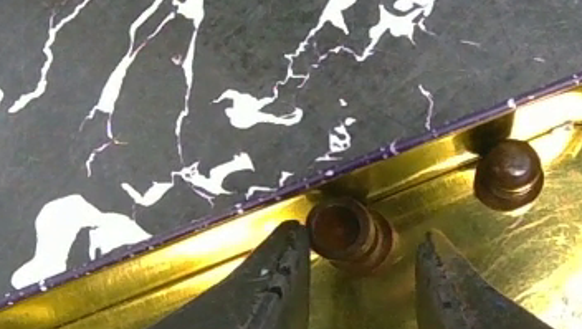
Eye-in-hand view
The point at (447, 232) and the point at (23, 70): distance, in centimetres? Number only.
12.7

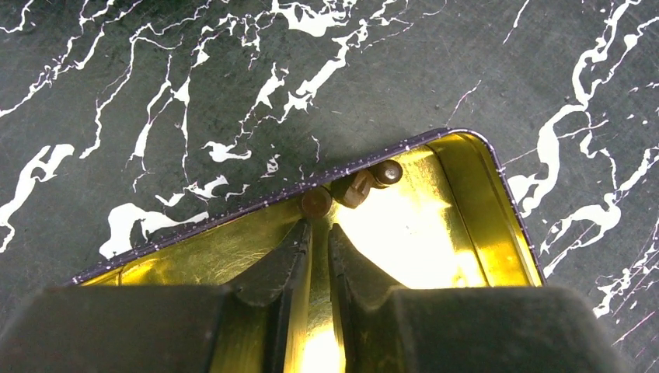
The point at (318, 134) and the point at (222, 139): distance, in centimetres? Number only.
4.7

